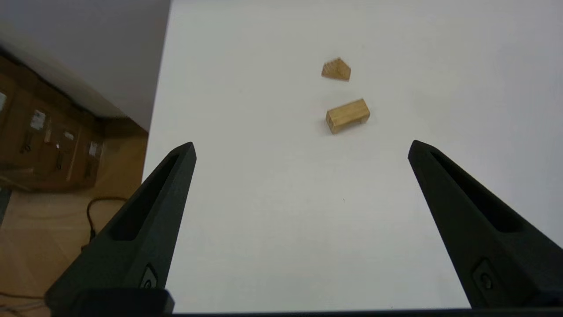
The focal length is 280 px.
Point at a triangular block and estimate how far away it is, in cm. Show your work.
Pixel: (336, 70)
Opposite edges: (323, 65), (350, 71)
Size in the image = √((350 - 323)² + (71 - 65)²) = 28 px
Real size ≈ 4.8 cm
Distance from the camera = focal length × real size / size in the image = 280 × 4.8 / 28 = 48.0 cm
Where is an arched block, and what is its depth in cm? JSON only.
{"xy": [347, 116], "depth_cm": 42.9}
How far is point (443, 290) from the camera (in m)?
0.38
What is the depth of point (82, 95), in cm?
104.6
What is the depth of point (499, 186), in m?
0.42
